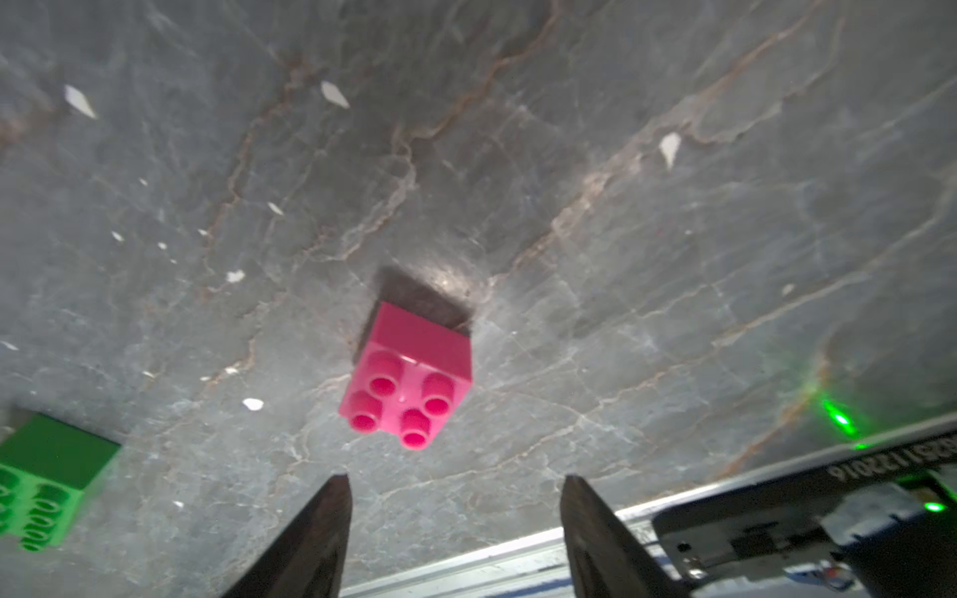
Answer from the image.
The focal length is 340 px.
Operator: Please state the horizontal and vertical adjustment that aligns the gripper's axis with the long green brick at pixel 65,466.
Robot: You'd move 0.157 m to the left and 0.026 m down.
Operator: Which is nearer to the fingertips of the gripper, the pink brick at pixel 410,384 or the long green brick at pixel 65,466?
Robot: My pick is the pink brick.
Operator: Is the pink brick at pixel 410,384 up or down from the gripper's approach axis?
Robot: For pointing at the pink brick at pixel 410,384, the required vertical shift in the end effector's frame is up.
